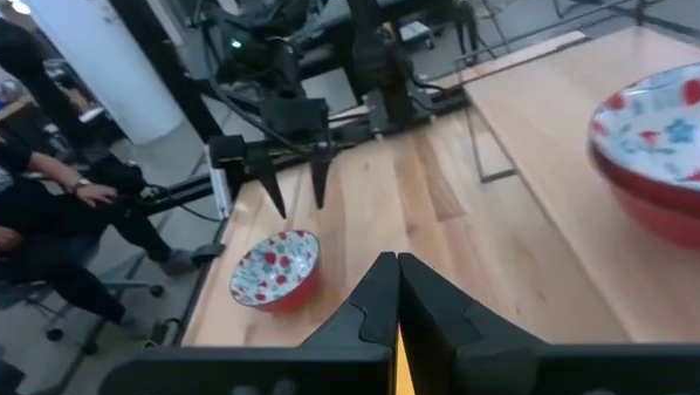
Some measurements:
What's the distance to the spot at pixel (98, 99) from the camera position? Use a full sentence. Answer: The camera depth at the spot at pixel (98, 99) is 3.74 meters.
is the spot at pixel (56, 28) more distant from the lens than the spot at pixel (664, 99)
(Y/N) Answer: Y.
Relative to the camera, is the spot at pixel (386, 270) farther off than the spot at pixel (318, 162)? (Y/N) Answer: N.
What's the range from the camera to the spot at pixel (87, 75)? Use a full sentence. Answer: The estimated depth of the spot at pixel (87, 75) from the camera is 3.63 meters.
What's the camera's distance to the spot at pixel (121, 83)? Use a full sentence. Answer: Relative to the camera, the spot at pixel (121, 83) sits at a depth of 3.78 meters.
Can you estimate how far the spot at pixel (121, 83) is from the spot at pixel (386, 270)? Use a full sentence. Answer: From the spot at pixel (386, 270) to the spot at pixel (121, 83) it is 4.48 meters.
how far apart the spot at pixel (98, 99) and the spot at pixel (318, 162)
Use a full sentence. Answer: The spot at pixel (98, 99) and the spot at pixel (318, 162) sit about 4.18 meters from each other.
